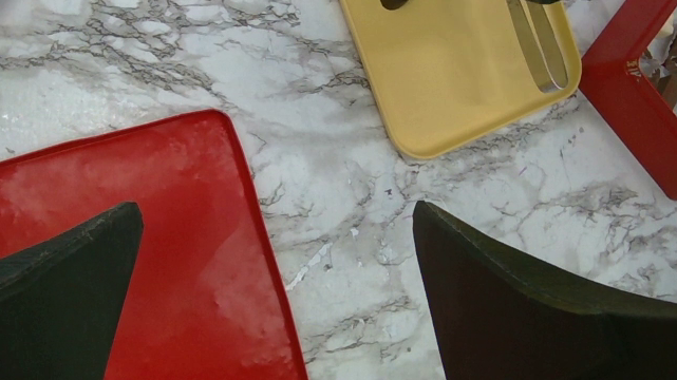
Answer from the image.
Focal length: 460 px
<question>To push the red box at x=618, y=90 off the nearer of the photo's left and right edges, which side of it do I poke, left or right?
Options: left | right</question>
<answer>left</answer>
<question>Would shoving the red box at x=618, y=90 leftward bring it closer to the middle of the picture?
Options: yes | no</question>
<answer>yes</answer>
